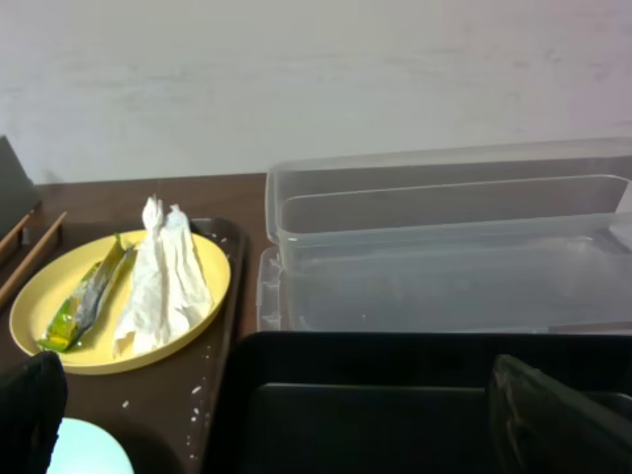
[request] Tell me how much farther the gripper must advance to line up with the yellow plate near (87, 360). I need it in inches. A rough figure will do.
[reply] Approx. 7 inches.
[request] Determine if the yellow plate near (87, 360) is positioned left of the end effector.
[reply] Yes.
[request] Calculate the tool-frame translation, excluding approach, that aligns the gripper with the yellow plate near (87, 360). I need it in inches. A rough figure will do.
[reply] 5 inches left and 6 inches down.
